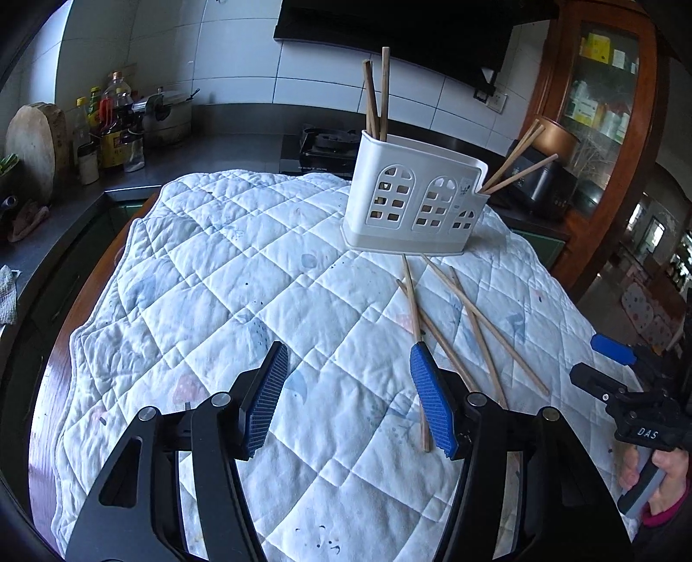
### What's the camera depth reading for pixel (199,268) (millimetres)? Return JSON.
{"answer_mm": 262}

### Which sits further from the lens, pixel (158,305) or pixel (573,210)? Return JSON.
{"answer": "pixel (573,210)"}

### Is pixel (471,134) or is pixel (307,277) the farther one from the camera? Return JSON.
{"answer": "pixel (471,134)"}

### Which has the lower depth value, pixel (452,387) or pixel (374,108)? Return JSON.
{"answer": "pixel (452,387)"}

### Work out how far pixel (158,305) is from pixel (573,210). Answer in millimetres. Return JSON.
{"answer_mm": 1327}

